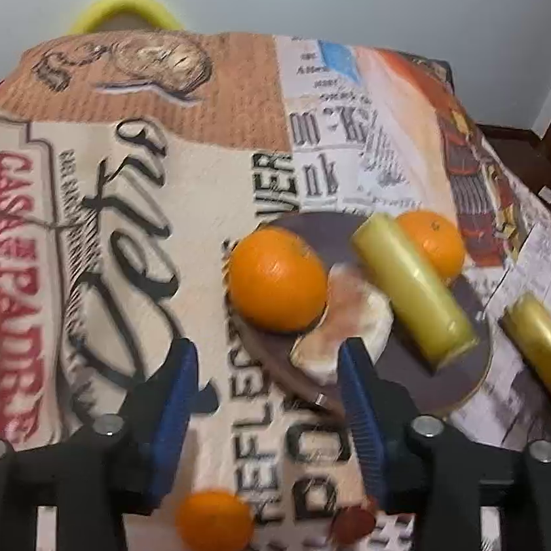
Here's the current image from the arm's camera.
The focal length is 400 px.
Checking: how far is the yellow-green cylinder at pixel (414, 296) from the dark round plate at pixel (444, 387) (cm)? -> 6.3 centimetres
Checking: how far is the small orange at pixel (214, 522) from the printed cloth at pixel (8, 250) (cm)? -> 22.1 centimetres
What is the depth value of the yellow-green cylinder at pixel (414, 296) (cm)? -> 24.2 centimetres
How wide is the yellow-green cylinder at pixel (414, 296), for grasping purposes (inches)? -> 1.5 inches
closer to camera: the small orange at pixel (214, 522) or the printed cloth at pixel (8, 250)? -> The small orange
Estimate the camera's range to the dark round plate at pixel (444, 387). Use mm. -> 227 millimetres
